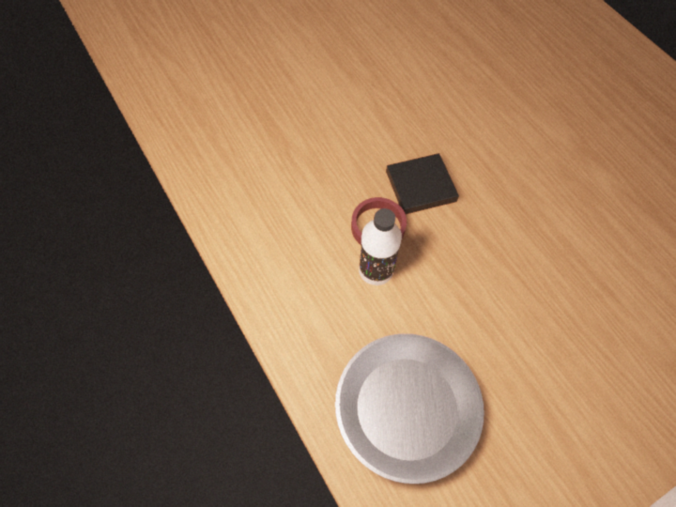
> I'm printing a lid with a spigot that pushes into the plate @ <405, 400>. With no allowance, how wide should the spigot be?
about 198 millimetres
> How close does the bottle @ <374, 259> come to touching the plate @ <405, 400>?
about 94 millimetres
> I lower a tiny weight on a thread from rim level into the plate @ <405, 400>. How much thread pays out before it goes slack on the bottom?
about 24 millimetres
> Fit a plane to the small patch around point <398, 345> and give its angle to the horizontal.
about 42°
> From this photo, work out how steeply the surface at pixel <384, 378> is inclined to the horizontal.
about 0°
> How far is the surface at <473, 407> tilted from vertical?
about 47°
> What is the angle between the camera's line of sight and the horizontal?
about 63°
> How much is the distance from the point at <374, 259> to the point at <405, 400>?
about 209 millimetres
